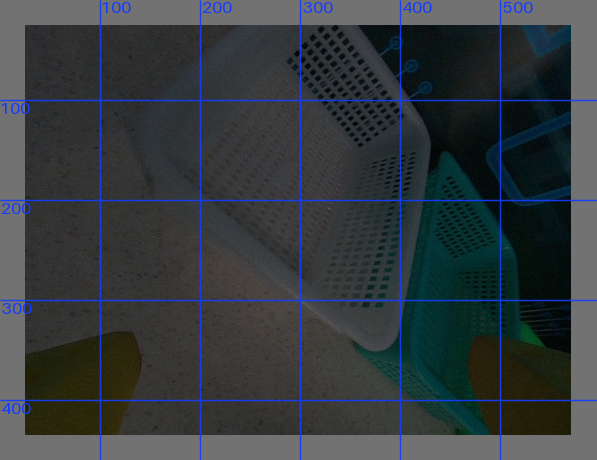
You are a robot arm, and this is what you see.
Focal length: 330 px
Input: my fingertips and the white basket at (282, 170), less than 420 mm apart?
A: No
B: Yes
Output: B
